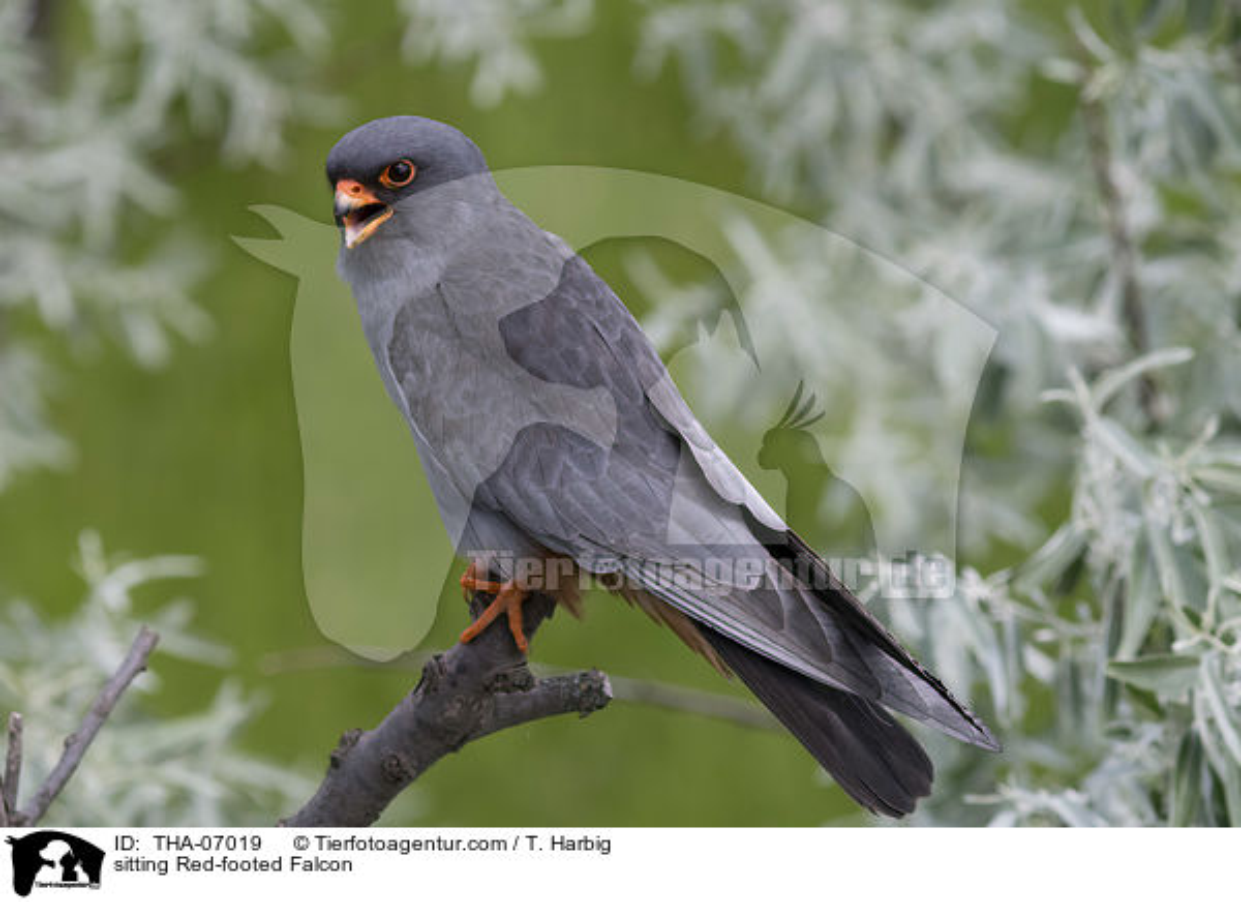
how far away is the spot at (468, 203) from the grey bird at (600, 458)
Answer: 0.092 metres
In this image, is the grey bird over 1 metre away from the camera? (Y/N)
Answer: N
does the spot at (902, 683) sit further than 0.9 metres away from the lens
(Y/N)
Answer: N
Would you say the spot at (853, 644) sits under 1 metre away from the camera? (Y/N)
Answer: Y
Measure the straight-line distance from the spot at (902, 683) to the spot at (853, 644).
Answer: 0.019 metres
